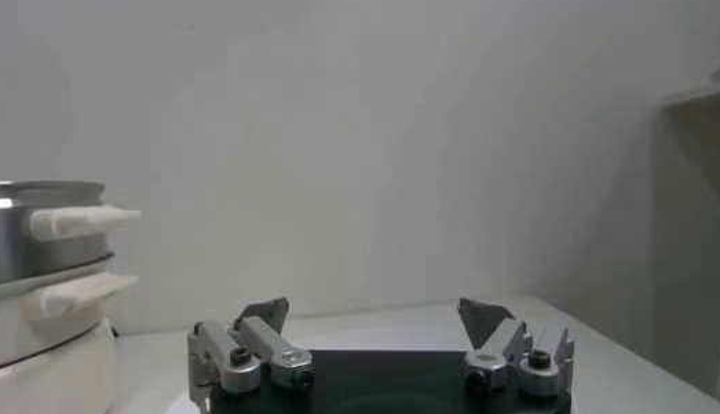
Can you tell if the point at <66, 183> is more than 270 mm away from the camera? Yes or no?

yes

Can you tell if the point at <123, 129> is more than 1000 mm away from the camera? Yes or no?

no

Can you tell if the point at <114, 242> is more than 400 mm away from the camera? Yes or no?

yes

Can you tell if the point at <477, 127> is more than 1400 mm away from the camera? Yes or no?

no

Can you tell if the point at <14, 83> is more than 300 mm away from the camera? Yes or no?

yes

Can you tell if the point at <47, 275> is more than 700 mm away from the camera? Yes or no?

no

